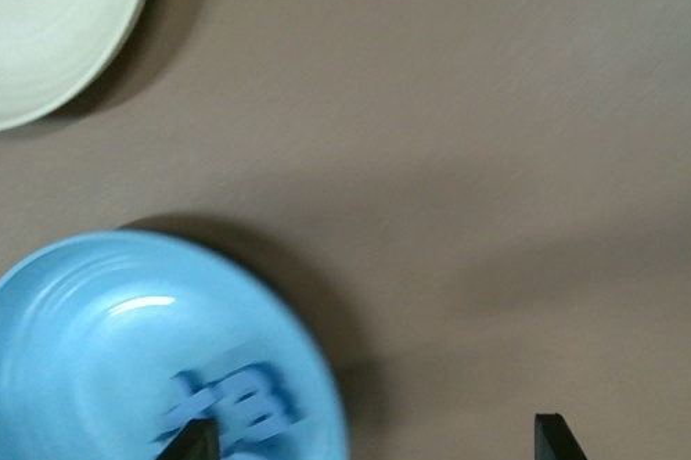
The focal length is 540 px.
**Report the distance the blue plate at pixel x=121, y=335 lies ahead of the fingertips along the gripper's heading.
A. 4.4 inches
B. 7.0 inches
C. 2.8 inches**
A

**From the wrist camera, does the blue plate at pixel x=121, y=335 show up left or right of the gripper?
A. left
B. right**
A

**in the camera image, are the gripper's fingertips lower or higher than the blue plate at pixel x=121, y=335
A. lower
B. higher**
A

